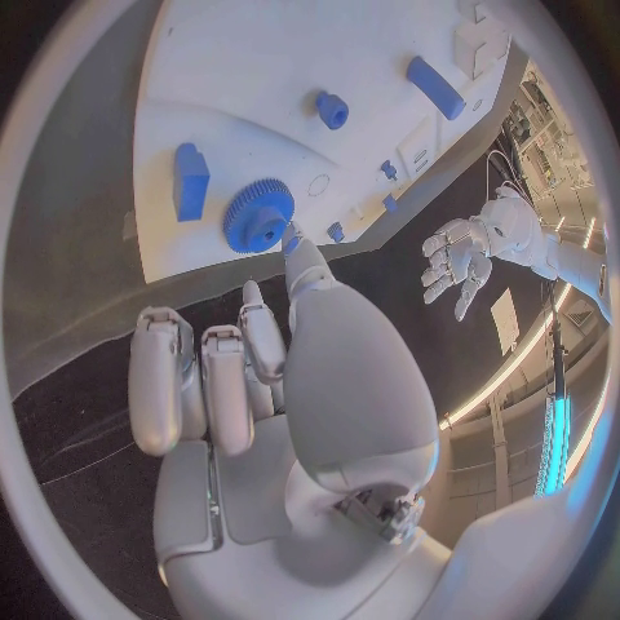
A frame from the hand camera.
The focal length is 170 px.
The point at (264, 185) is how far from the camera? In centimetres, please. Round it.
11 cm
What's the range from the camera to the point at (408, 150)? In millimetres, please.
157 mm
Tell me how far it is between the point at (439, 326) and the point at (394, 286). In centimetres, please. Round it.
36 cm
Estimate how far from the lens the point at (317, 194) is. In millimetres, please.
164 mm
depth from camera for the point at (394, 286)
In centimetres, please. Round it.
94 cm
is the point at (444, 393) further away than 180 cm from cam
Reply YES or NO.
NO
